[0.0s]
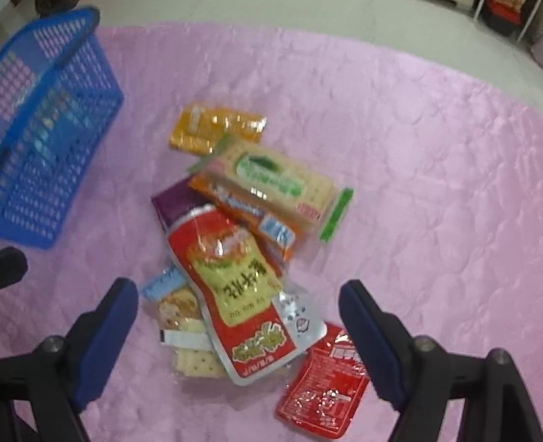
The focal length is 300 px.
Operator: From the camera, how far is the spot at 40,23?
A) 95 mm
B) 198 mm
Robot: B)
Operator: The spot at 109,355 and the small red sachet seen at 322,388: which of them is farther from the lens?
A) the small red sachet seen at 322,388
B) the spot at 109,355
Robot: A)
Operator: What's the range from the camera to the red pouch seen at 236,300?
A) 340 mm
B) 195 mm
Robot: B)
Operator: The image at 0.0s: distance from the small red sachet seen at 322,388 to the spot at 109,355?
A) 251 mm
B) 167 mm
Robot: B)
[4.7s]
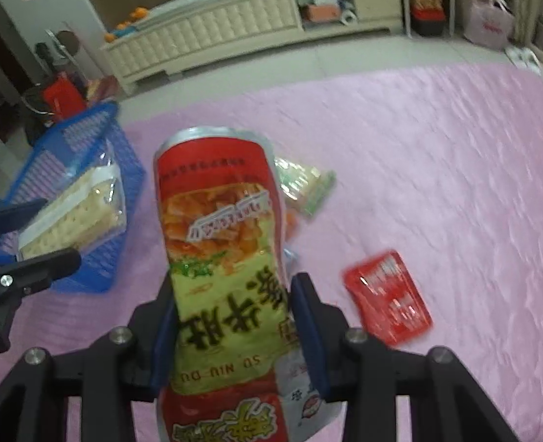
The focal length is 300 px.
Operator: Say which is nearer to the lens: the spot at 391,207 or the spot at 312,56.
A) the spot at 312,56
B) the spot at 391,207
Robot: B)
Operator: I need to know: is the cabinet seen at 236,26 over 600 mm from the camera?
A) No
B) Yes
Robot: B)
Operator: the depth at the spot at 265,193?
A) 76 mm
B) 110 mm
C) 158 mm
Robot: B)
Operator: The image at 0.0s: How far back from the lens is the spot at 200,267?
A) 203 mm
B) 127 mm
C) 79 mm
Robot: A)
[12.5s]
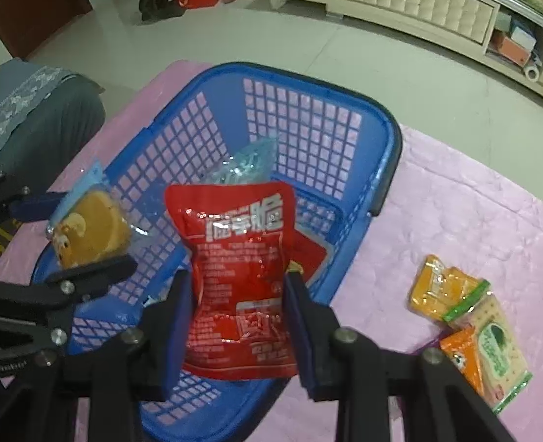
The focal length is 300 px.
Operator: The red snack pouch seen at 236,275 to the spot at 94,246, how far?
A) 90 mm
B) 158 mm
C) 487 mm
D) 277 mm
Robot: A)
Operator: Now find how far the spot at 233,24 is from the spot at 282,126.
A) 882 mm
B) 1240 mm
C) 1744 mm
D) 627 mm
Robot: B)
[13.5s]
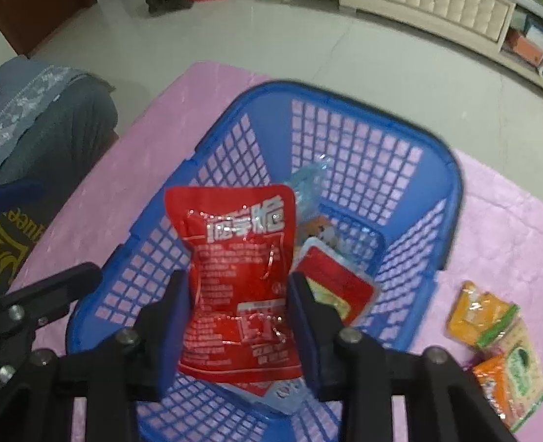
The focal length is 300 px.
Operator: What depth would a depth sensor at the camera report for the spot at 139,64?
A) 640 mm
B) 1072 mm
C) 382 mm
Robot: B)
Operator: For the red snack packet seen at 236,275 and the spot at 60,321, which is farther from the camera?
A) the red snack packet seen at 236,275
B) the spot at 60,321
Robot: B)
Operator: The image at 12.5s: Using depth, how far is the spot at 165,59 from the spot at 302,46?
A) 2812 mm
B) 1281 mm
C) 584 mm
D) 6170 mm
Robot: C)
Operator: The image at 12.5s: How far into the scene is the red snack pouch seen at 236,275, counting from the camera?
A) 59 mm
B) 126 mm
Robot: B)
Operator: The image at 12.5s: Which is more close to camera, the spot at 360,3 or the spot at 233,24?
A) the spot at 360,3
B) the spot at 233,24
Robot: A)
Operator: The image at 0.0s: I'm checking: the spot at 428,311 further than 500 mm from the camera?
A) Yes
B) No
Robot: B)
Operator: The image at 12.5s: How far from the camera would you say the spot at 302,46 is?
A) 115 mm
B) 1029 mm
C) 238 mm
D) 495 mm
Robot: B)
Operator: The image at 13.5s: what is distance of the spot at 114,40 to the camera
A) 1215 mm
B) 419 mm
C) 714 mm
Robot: A)
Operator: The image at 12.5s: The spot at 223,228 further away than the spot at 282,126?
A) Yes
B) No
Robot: B)
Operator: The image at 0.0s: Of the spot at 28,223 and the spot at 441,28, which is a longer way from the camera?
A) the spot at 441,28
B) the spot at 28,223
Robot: A)
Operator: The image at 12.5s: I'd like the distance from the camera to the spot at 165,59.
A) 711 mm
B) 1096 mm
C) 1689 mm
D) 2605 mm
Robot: B)
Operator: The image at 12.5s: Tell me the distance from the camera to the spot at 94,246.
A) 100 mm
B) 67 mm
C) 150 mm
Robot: C)
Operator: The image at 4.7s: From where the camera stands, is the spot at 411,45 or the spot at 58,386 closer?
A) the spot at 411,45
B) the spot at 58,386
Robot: B)
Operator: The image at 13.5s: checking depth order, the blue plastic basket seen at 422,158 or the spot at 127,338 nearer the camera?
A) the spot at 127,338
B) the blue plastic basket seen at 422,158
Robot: A)
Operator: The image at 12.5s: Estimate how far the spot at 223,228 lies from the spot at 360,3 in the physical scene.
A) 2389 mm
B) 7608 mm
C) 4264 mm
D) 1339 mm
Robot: D)
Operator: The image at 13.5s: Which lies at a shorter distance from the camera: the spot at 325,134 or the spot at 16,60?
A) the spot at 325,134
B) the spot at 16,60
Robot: A)
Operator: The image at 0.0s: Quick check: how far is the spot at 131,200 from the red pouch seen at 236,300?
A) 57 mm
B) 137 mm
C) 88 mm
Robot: B)
